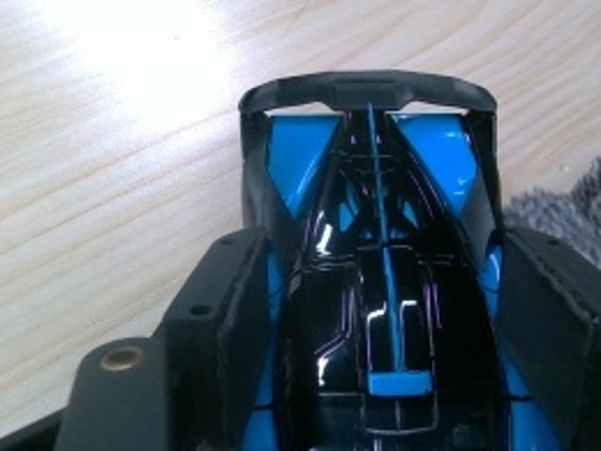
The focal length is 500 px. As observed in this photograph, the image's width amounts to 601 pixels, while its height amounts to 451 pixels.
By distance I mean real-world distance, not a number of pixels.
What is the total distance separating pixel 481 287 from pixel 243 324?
0.145 ft

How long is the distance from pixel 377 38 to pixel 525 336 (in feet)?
0.51

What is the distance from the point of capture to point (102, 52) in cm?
20.2

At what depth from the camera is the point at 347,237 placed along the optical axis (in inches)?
3.62

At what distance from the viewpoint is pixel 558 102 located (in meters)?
0.18

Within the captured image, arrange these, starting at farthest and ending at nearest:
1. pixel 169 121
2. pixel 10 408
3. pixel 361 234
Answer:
pixel 169 121 > pixel 10 408 > pixel 361 234

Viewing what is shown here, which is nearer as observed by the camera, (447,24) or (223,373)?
(223,373)

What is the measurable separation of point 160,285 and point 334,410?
79 millimetres

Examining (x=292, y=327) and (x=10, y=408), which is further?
(x=10, y=408)

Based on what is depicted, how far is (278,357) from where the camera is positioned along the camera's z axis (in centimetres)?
8.5

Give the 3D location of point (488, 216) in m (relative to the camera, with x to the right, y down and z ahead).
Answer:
(0.039, -0.002, 0.100)

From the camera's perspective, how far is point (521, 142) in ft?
0.56

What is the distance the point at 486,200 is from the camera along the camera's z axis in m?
0.10

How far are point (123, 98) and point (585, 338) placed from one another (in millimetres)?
169

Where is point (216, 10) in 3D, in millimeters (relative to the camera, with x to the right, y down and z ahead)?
(-35, -91, 218)

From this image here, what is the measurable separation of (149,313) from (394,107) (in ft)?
0.27

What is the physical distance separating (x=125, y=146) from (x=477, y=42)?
0.14 metres

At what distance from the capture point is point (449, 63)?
0.639 ft

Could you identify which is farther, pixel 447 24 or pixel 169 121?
pixel 447 24

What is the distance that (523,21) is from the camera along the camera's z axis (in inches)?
8.29

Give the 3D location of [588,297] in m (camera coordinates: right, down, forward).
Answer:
(0.041, 0.010, 0.068)

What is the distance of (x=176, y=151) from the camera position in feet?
0.56

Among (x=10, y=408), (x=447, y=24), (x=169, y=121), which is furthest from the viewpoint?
(x=447, y=24)
